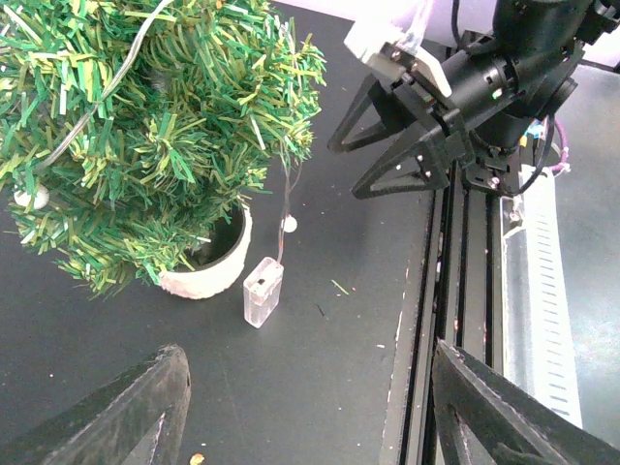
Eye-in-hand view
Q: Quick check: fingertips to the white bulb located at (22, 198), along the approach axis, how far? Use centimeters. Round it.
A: 10cm
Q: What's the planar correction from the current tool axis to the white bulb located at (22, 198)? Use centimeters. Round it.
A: 14cm left / 1cm up
